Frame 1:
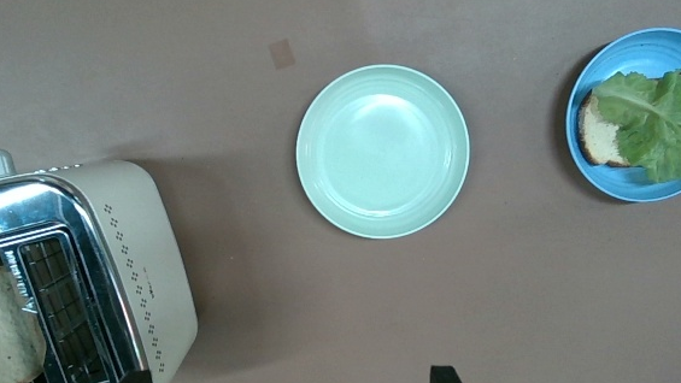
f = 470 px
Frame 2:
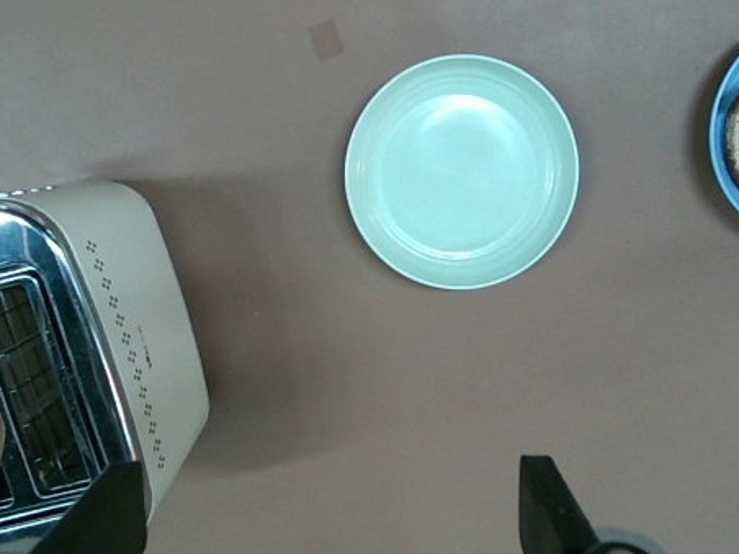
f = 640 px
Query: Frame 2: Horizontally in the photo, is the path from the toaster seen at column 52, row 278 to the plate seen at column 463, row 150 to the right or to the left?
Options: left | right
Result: right
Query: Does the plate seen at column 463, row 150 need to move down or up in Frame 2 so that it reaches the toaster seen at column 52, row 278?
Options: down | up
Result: down
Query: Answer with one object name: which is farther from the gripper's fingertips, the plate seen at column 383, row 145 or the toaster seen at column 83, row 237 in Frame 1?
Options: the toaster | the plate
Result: the plate
